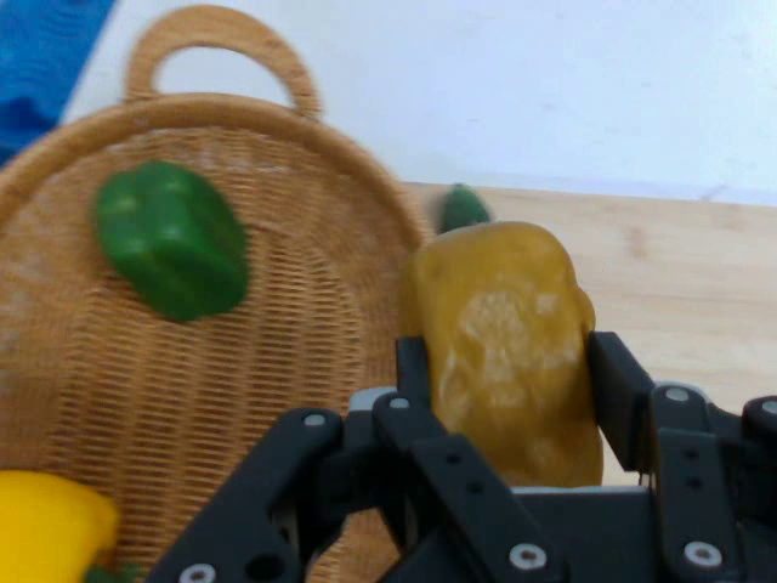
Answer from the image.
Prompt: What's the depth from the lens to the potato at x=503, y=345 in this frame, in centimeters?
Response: 18 centimeters.

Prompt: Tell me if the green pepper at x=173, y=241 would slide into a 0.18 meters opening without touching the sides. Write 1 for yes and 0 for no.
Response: 1

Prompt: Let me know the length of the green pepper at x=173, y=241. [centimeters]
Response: 10 centimeters.

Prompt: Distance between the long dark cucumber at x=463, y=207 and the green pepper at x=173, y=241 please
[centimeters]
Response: 17 centimeters.

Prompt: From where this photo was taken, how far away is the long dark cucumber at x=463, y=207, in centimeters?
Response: 44 centimeters.

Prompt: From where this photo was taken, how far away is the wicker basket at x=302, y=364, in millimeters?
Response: 435 millimeters.

